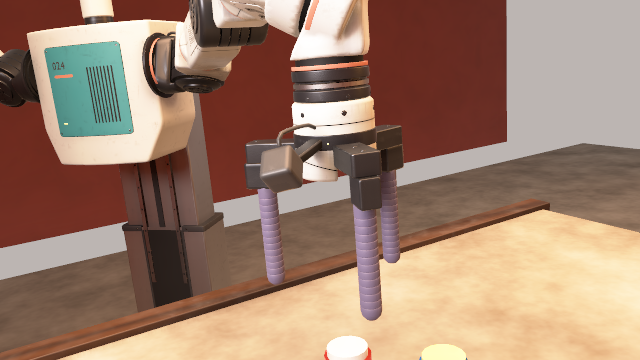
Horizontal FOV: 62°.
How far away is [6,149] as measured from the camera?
13.657 ft

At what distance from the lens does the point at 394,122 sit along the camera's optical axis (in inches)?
235.66

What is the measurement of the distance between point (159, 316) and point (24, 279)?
3.36m

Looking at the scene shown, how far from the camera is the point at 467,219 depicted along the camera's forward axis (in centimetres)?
99.9

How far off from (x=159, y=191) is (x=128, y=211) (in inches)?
4.70

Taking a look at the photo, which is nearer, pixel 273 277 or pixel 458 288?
pixel 273 277

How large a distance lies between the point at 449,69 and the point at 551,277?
5.82m

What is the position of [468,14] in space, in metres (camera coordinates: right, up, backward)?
(1.744, 1.943, -6.273)

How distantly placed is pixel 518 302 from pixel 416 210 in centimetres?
367.6

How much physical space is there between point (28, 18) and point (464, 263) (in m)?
4.32

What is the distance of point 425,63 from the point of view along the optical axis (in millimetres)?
6072

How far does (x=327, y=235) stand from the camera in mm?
3906

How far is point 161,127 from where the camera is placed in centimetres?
115.2

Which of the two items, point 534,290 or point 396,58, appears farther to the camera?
point 396,58

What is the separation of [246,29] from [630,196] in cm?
432.6

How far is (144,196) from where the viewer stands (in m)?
1.41

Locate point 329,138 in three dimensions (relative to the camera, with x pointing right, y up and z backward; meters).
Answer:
(0.007, 0.032, -0.416)

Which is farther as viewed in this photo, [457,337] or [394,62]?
[394,62]

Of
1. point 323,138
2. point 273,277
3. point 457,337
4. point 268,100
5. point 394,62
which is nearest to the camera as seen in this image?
point 323,138

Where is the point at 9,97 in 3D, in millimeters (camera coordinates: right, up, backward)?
(-710, 189, -1223)

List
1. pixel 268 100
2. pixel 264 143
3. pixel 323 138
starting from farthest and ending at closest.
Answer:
pixel 268 100, pixel 264 143, pixel 323 138

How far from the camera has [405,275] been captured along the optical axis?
0.80 m

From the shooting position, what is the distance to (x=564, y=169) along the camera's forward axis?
17.213 ft
